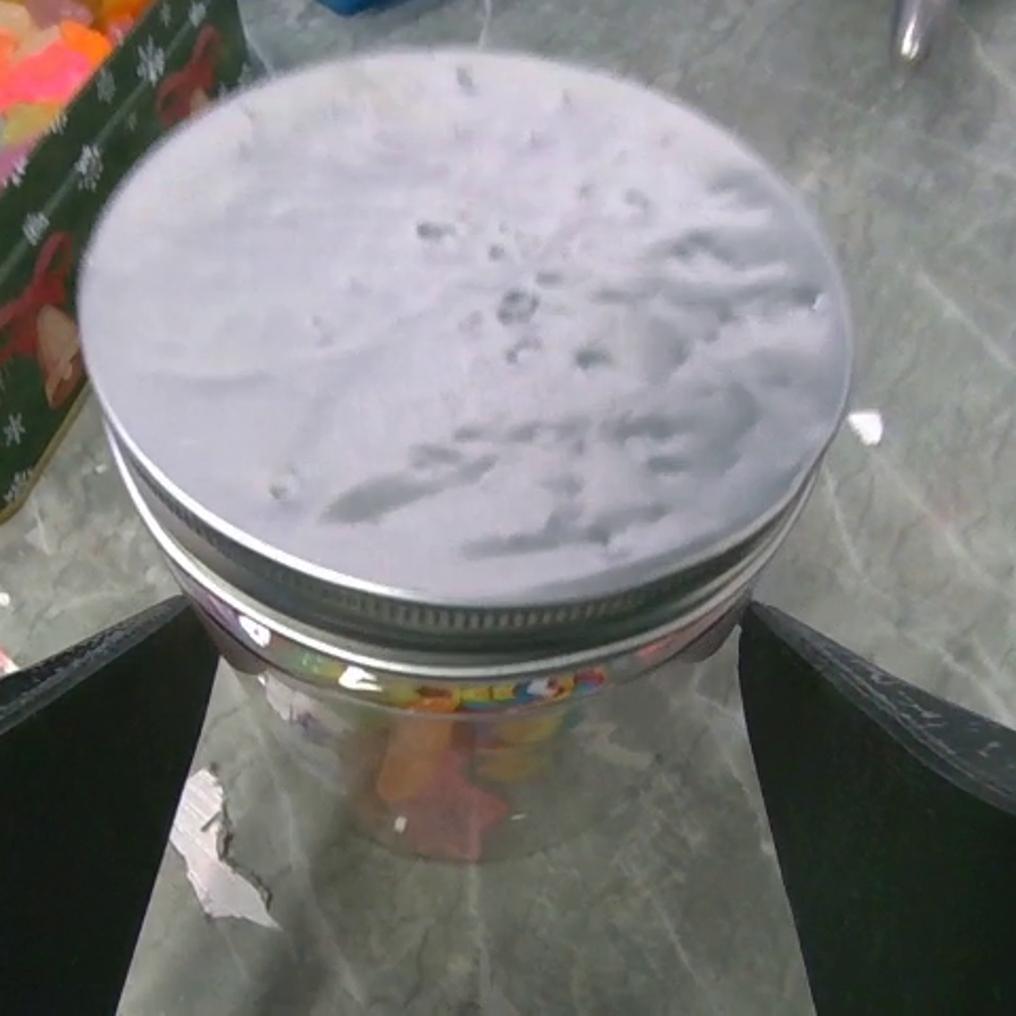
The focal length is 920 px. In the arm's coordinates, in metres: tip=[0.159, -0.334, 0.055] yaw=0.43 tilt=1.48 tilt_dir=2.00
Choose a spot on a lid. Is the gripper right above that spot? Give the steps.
Lid: pixel (464, 307)
Where the gripper would land: (472, 620)
Offset right in the image ≈ -0.002 m
Offset up in the image ≈ 0.005 m
Image right, in the arm's axes = (cos(yaw), sin(yaw)) = (cos(0.43), sin(0.43)) = (0.909, 0.417)
Image up, in the arm's axes = (-sin(yaw), cos(yaw)) = (-0.417, 0.909)
Move = offset right × image right + offset up × image up = -0.002 × (0.909, 0.417) + 0.005 × (-0.417, 0.909) = (-0.004, 0.004) m
New position = tip + move = (0.159, -0.334) + (-0.004, 0.004) = (0.155, -0.330) m
Distance to move = √((-0.004)² + 0.004²) = 0.006 m
Lined up (within 0.02 m)? 0.006 < 0.02, so yes
